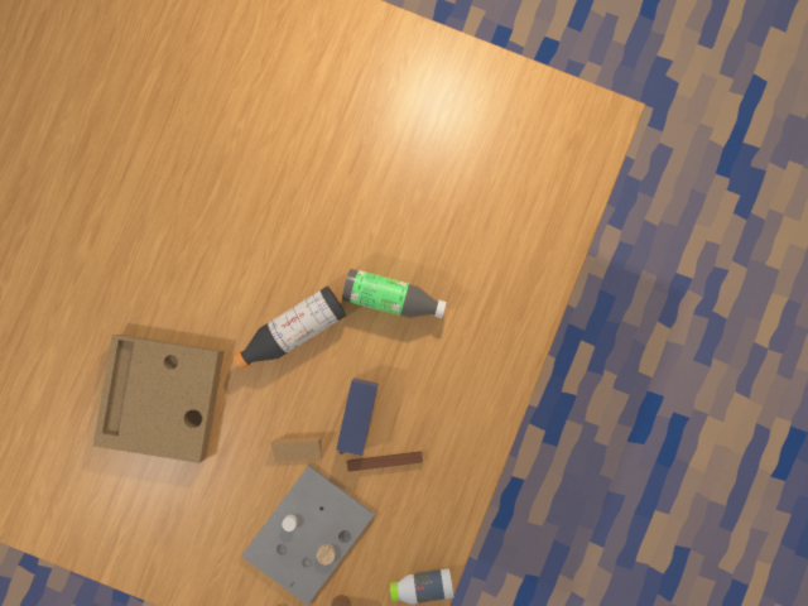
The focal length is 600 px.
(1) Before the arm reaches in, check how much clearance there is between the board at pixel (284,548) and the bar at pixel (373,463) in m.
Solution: 0.033
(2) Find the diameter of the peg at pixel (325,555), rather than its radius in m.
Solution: 0.032
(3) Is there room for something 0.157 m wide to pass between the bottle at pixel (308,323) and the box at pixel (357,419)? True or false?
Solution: False.
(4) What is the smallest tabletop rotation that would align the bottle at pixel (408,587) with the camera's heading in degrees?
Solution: 78
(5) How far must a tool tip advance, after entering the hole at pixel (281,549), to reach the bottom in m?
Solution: 0.008
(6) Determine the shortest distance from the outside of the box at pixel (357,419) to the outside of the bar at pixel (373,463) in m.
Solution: 0.016
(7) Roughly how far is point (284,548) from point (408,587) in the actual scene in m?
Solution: 0.229
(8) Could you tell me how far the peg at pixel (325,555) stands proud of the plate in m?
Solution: 0.013
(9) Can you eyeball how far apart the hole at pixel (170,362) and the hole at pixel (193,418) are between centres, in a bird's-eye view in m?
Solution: 0.106
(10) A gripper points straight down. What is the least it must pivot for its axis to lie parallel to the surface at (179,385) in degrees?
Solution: 90
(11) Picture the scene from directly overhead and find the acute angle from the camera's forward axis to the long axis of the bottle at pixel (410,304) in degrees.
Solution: 78
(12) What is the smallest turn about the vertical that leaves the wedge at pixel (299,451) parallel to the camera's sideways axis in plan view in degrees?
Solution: 2
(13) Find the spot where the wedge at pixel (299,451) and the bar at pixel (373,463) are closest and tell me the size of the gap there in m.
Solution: 0.045
